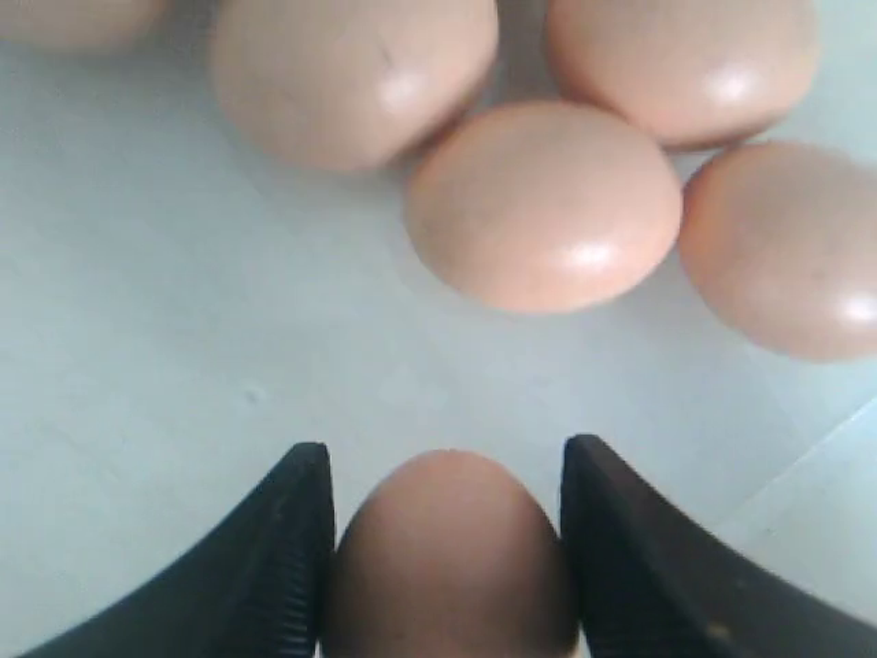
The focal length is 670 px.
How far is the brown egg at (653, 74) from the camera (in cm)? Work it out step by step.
Physical span: about 5.6 cm
Edge pixels: (557, 74), (814, 74)
Apparent span = 814 - 557 = 257 px
Distance from the camera = focal length * physical span / apparent span = 670 * 5.6 / 257 = 14.6 cm
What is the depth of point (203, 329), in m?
0.17
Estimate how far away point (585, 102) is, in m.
0.15
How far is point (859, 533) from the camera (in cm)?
20.1
